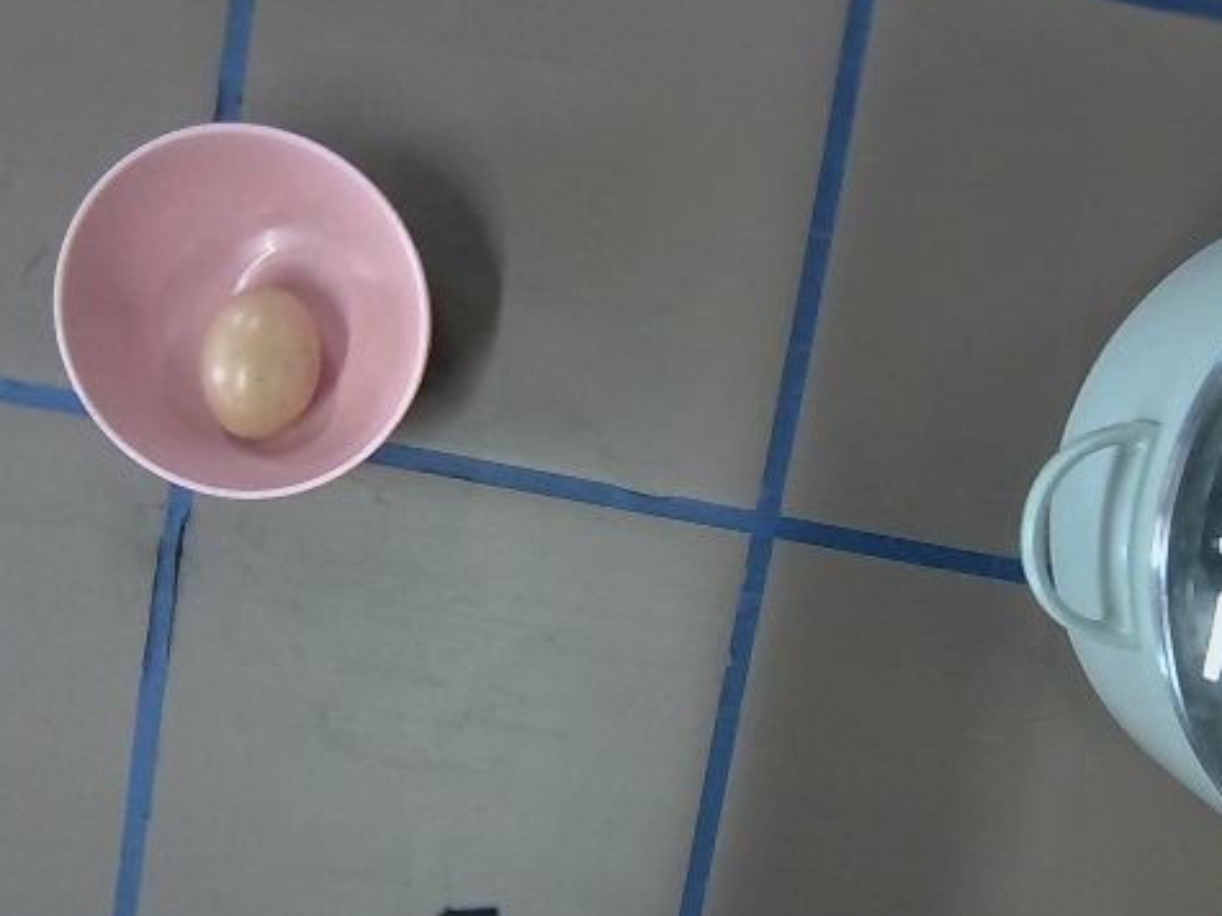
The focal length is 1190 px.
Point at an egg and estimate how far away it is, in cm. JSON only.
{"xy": [261, 346], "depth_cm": 45.7}
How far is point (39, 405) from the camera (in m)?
0.49
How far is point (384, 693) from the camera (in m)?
0.50
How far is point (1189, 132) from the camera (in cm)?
48.0
